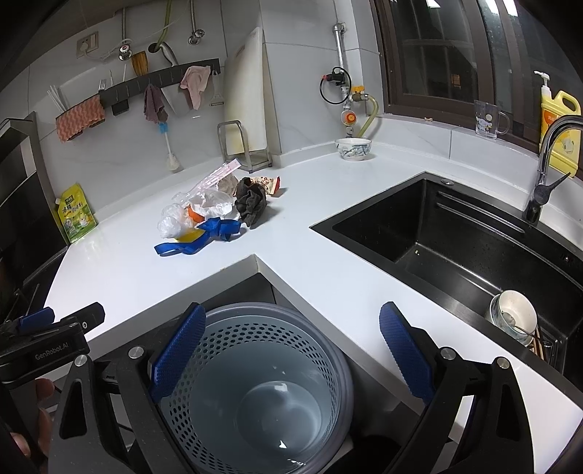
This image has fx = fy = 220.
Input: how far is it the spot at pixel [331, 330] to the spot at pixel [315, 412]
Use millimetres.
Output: approx. 304 mm
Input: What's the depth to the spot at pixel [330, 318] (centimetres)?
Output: approx. 21.2 cm
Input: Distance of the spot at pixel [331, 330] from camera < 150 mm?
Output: nope
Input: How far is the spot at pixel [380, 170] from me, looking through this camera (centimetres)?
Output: approx. 55.2 cm
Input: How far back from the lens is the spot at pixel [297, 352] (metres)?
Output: approx. 0.339 m
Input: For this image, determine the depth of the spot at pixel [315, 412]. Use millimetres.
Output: approx. 378 mm
